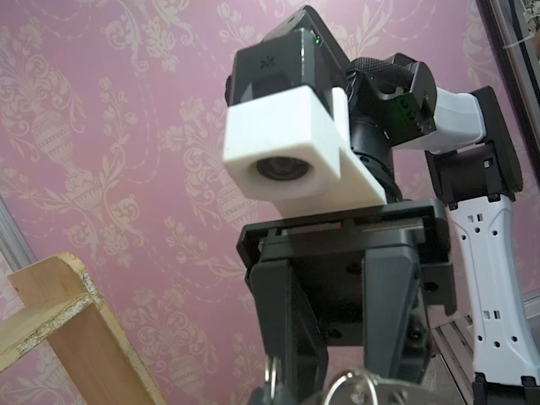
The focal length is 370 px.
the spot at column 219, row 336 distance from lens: 0.809 metres
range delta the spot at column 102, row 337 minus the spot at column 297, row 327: 0.315 metres
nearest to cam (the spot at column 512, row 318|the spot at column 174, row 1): the spot at column 512, row 318
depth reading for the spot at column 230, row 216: 0.740 metres
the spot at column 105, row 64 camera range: 0.690 metres
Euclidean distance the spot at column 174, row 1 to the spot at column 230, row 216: 0.380 metres
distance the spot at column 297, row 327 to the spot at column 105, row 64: 0.685 metres
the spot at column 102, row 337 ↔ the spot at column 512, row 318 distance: 0.485 metres
